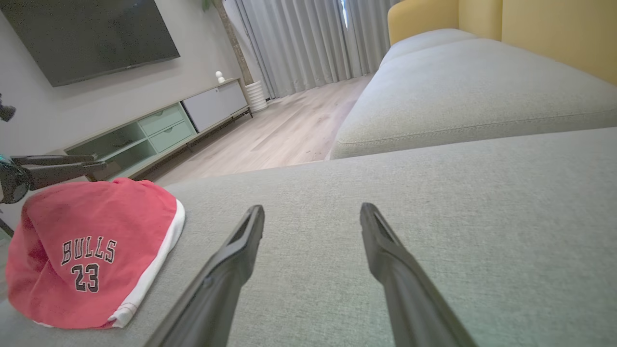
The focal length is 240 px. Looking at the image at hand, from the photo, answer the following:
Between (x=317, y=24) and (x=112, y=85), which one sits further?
(x=317, y=24)

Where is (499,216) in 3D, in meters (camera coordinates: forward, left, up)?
(0.178, -0.145, -0.018)

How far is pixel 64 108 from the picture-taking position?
165.7 centimetres

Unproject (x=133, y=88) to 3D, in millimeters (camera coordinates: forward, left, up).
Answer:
(2102, 1582, 940)

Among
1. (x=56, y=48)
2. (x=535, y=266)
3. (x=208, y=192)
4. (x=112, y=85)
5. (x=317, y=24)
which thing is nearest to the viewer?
(x=535, y=266)

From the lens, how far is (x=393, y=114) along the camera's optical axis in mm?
527

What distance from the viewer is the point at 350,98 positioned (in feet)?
7.578

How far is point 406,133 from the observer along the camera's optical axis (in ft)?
1.583

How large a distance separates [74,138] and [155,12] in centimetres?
141.5

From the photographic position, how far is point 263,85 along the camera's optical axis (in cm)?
381.1

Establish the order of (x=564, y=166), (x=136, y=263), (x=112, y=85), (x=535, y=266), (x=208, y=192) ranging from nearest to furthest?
(x=535, y=266)
(x=564, y=166)
(x=136, y=263)
(x=208, y=192)
(x=112, y=85)

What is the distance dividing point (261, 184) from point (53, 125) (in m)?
2.178

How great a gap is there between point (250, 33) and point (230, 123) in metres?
1.441

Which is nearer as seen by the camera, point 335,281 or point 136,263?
point 335,281

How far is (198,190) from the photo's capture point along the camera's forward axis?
43.9 centimetres

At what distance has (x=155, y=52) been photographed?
2.184 metres

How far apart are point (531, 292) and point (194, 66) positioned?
328.1cm

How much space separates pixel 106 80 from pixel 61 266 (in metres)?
2.396

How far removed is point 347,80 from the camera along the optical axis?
3.221 meters

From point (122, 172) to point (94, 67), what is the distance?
0.851 metres

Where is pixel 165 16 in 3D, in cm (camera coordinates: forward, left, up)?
(237.0, 147.9, 182.1)

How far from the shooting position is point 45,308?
0.234 meters

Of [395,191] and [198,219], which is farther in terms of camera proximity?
[198,219]
